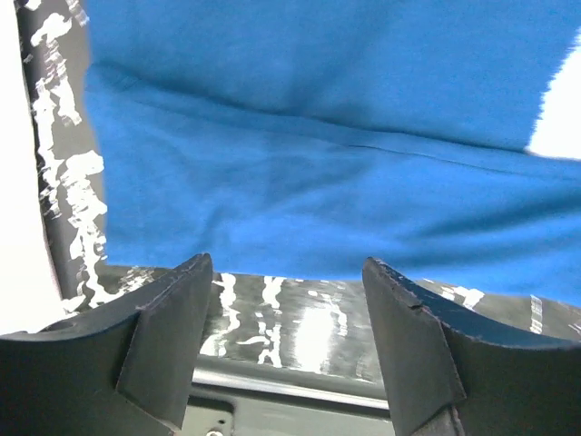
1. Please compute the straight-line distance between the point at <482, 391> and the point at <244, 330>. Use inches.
Around 9.5 in.
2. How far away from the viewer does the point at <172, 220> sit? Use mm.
The camera is 238 mm from the point at <172, 220>.
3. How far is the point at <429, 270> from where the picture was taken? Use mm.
I'd say 237 mm.
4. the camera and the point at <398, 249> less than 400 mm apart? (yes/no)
yes
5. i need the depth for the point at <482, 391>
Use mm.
It's 59 mm away.
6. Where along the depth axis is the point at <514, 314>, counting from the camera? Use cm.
26.5 cm from the camera.
